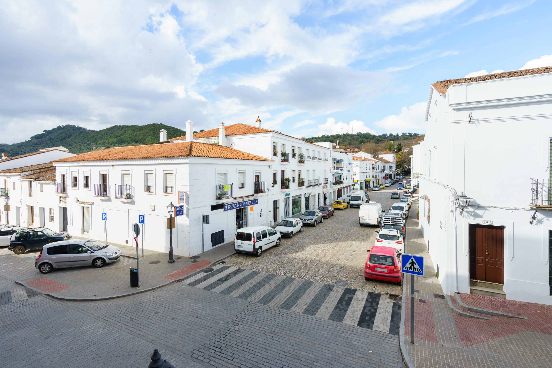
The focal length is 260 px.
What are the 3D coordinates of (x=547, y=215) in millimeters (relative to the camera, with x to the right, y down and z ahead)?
(9050, 1060, 8602)

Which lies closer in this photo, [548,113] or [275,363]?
[275,363]

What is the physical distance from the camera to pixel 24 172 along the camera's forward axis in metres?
25.0

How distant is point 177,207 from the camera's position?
1440 centimetres

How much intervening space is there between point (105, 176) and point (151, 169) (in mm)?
5225

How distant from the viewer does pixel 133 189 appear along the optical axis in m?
17.1

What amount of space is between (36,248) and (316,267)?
1829cm

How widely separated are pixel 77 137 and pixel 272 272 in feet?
226

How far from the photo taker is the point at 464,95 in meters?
9.30

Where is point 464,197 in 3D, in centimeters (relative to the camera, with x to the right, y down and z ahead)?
(670, 48, 920)

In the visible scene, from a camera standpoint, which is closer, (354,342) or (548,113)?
(354,342)

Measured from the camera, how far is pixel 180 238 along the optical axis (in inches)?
595

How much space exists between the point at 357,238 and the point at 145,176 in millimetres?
15154

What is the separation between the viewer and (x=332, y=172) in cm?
4106

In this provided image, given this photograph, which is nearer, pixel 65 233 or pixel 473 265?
pixel 473 265

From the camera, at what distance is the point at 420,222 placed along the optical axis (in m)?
21.3

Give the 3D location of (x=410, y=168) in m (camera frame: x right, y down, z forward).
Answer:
(38.96, -4.59, 74.88)

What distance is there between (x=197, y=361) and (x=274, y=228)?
16.4 metres

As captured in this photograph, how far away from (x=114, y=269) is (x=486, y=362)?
15.0 m

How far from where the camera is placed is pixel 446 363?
628cm

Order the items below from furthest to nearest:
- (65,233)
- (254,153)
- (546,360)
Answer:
1. (254,153)
2. (65,233)
3. (546,360)

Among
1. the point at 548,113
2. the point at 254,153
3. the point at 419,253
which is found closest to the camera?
the point at 548,113

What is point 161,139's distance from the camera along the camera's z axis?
85.7 ft
